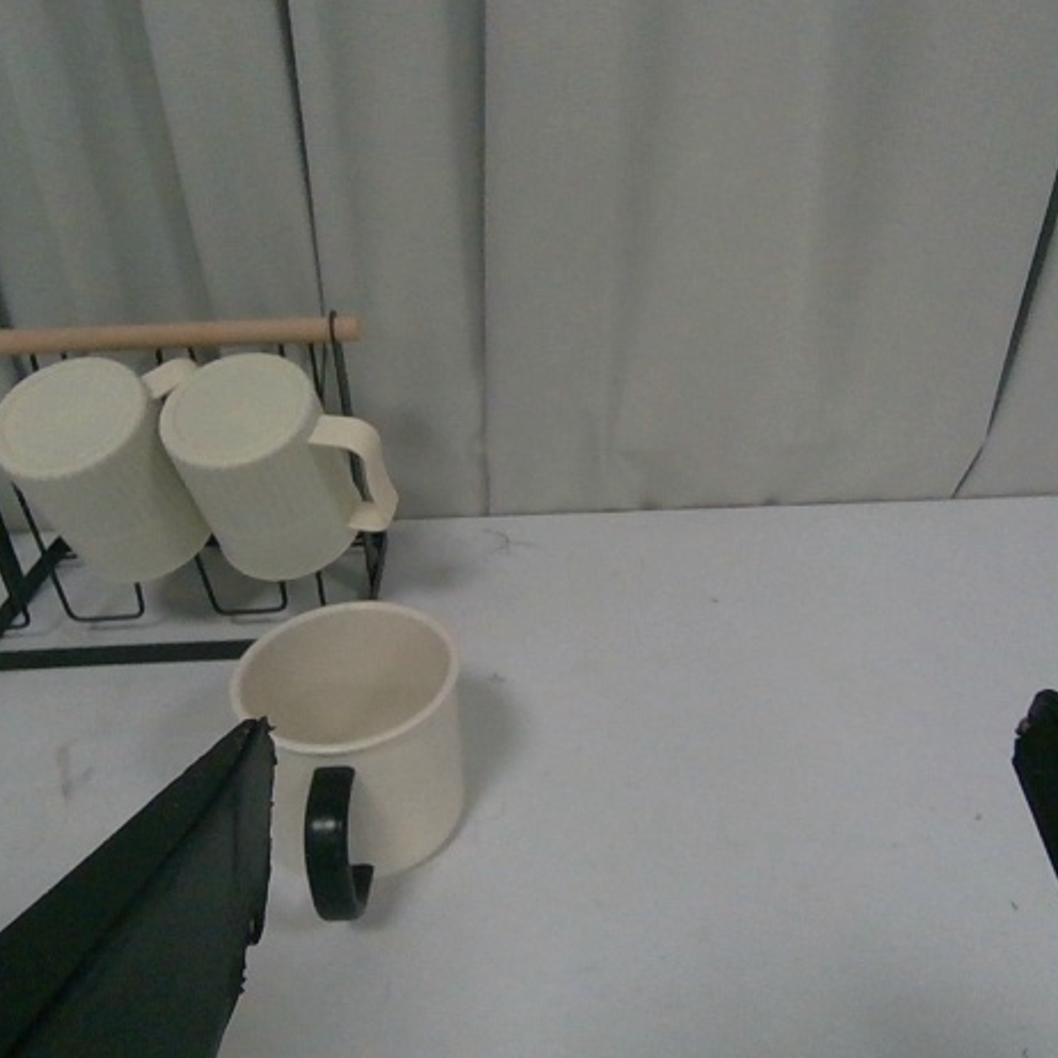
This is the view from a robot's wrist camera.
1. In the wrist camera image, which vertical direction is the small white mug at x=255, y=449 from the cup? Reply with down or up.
up
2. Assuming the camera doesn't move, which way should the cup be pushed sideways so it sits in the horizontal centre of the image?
right
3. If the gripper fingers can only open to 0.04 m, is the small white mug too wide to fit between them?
yes
